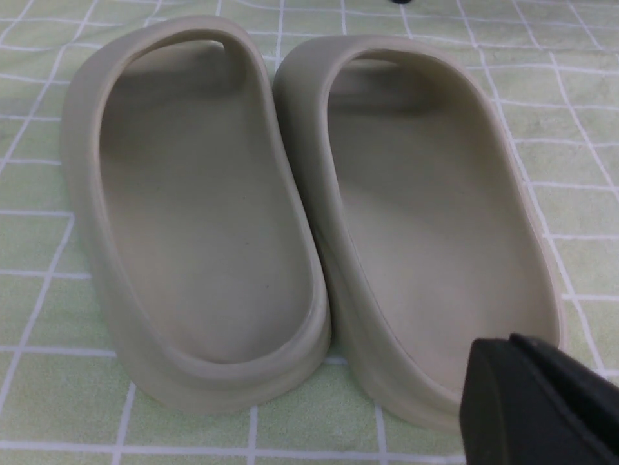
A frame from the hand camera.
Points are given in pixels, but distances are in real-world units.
Prompt: For the log: distance between pixel (118, 387) and pixel (520, 314)?
Response: Around 15.9 cm.

Prompt: Of pixel (599, 301) and pixel (45, 347), which one is farther from the camera?
Response: Pixel (599, 301) is farther.

Prompt: How much distance separates the camera from pixel (305, 97)?
Response: About 26.3 cm from the camera.

Prompt: Nearer to camera: pixel (520, 314), or pixel (578, 135)?
Response: Pixel (520, 314).

Prompt: Estimate how far from the lens pixel (283, 445) is.
Response: Its depth is about 20.9 cm.

Prompt: Need depth of pixel (118, 387) from the camera.
Response: Somewhere near 22.0 cm.

